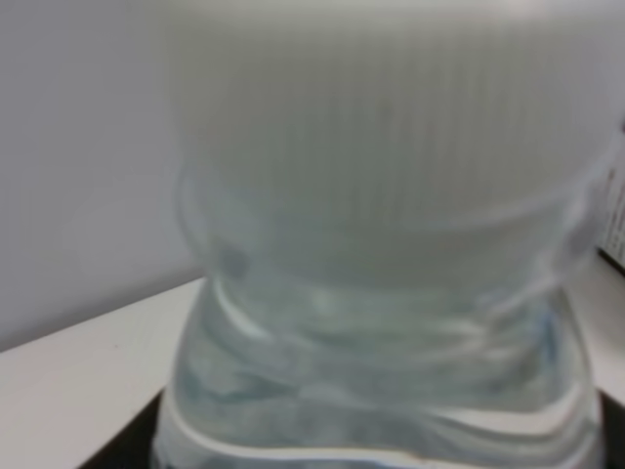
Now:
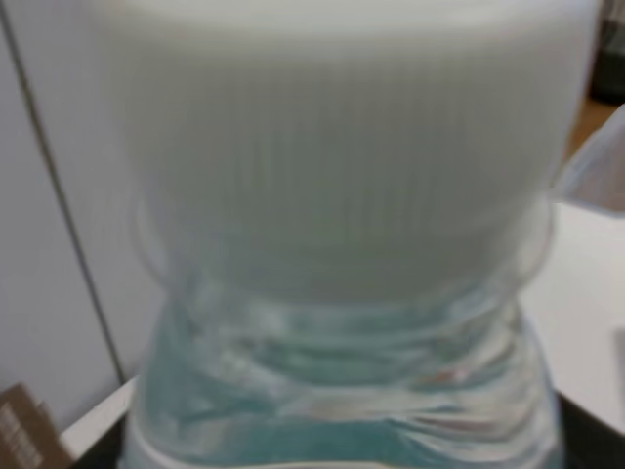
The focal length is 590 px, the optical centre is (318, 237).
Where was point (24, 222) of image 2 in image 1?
out of view
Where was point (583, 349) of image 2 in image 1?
out of view
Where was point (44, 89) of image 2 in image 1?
out of view
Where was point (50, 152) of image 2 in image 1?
out of view
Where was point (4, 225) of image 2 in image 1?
out of view
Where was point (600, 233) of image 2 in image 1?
out of view
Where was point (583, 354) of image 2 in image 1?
out of view
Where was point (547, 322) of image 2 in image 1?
out of view
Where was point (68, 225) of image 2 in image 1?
out of view
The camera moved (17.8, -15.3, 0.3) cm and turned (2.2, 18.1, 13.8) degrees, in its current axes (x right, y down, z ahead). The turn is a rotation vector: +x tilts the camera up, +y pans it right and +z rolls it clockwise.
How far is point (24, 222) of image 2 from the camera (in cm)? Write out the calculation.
Same point in image 1: out of view, so can't triangulate
Estimated depth ≈ 35.3 cm
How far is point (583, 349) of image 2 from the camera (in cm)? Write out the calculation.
Same point in image 1: out of view, so can't triangulate
Estimated depth ≈ 46.2 cm
